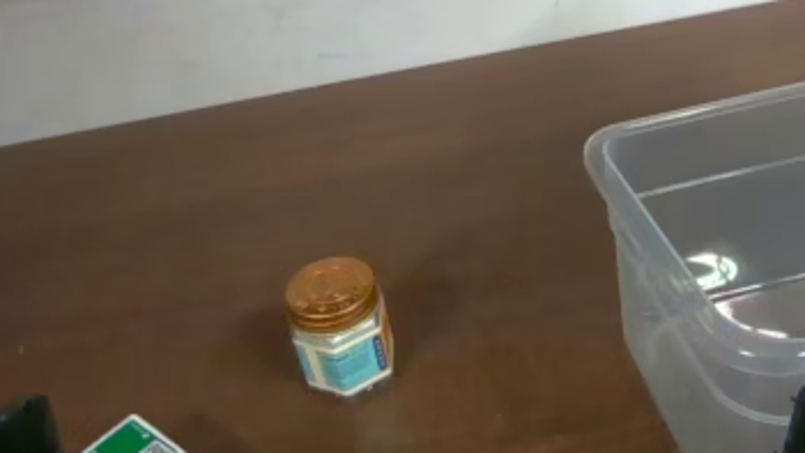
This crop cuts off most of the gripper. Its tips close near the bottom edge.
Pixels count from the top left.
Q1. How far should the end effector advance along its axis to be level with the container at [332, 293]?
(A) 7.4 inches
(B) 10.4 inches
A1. (A)

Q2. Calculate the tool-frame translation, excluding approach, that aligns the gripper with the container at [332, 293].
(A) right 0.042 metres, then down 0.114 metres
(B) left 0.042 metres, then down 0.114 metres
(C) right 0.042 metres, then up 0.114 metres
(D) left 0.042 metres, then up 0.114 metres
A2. (B)

